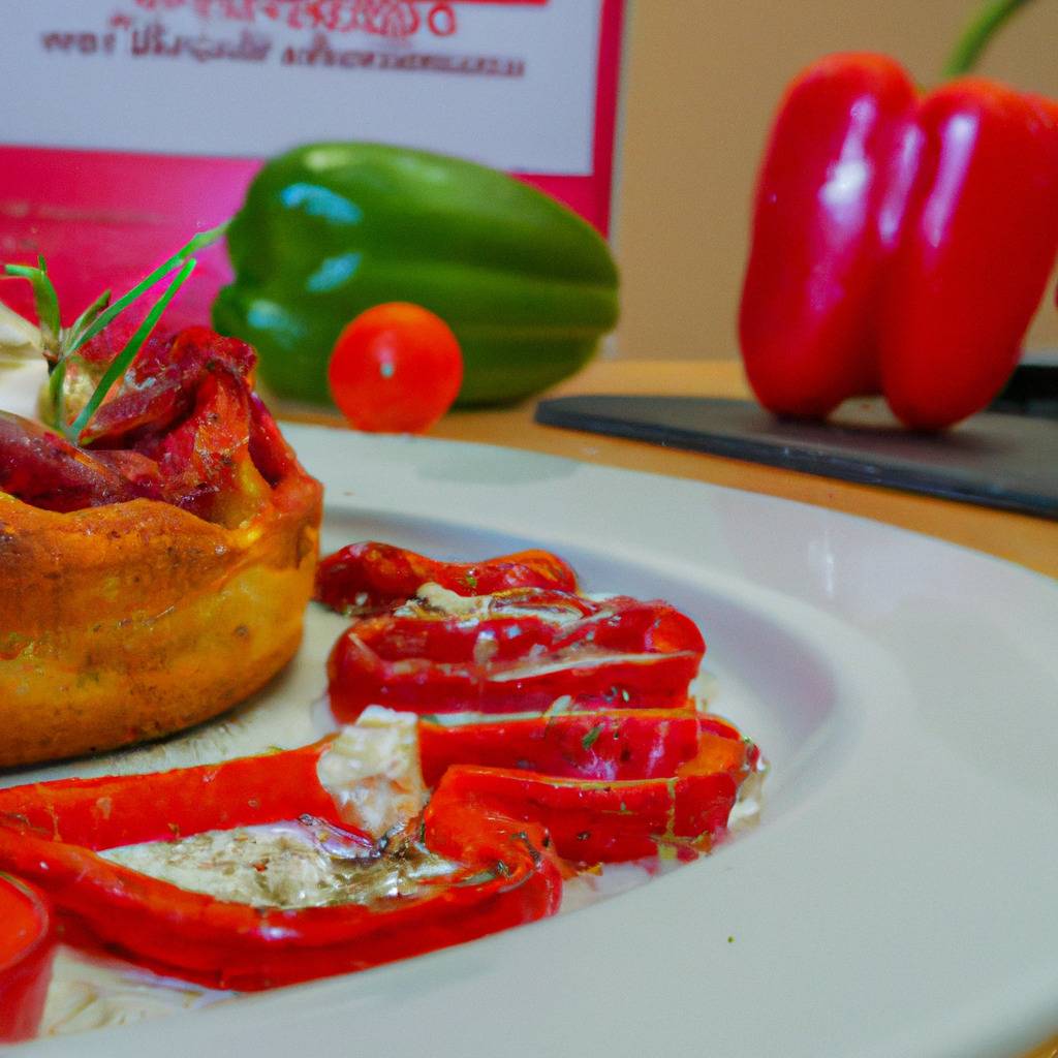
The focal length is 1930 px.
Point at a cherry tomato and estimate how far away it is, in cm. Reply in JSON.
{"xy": [395, 369], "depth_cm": 43.0}
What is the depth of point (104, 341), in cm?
28.8
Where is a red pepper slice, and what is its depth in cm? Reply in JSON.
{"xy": [519, 659], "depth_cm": 29.0}
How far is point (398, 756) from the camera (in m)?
0.27
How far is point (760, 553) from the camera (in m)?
0.33
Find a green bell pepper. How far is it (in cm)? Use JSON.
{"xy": [416, 257], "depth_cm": 50.1}
